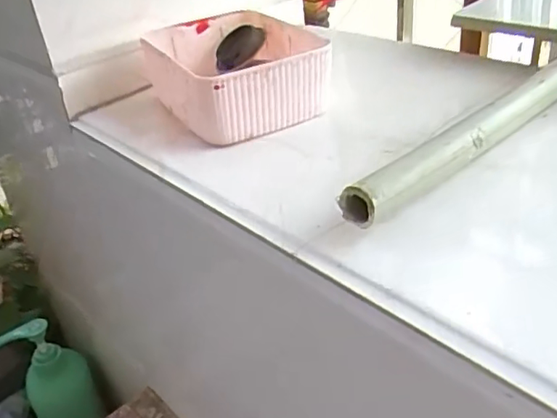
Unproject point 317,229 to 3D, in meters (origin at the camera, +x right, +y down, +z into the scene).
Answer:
(0.018, 0.009, 0.265)

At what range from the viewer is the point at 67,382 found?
2.223ft

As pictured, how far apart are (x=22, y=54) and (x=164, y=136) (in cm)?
13.3

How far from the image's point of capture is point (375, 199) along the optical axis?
0.239m

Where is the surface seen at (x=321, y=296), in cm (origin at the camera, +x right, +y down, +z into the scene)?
(2.0, 4.0, 26.0)

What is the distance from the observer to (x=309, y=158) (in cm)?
32.7

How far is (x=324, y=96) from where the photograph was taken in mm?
371

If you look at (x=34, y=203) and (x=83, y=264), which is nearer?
(x=83, y=264)

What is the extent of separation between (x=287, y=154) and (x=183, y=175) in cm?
6.2

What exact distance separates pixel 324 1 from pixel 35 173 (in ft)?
1.963

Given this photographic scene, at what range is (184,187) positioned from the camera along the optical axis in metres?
0.316

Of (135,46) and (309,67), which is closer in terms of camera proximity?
(309,67)

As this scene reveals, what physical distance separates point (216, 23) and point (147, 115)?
0.092 meters

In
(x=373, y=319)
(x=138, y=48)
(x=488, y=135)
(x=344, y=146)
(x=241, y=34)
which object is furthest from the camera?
(x=241, y=34)

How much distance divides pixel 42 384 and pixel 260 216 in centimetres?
50.7

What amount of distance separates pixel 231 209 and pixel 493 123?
14.5 cm

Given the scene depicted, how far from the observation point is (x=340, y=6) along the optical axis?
3.421 ft

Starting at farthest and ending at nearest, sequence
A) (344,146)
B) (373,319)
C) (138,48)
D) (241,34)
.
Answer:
(241,34), (138,48), (344,146), (373,319)

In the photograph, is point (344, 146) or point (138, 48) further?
point (138, 48)

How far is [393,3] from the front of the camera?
1.038 metres

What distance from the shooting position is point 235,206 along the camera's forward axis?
0.288 meters

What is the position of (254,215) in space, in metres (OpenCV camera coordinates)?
(-0.012, 0.003, 0.282)

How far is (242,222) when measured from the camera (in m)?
0.281
